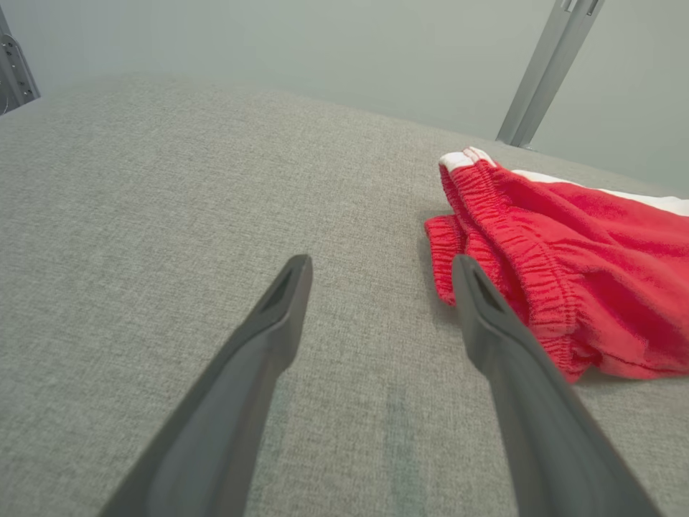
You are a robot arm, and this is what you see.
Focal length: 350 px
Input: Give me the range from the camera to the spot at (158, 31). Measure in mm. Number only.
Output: 631
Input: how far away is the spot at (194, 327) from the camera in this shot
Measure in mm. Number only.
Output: 159
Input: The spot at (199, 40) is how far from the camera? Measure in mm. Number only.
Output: 628
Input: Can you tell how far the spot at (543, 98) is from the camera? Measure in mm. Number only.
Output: 583
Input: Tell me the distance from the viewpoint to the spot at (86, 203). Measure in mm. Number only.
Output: 205
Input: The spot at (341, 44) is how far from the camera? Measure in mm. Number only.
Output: 585
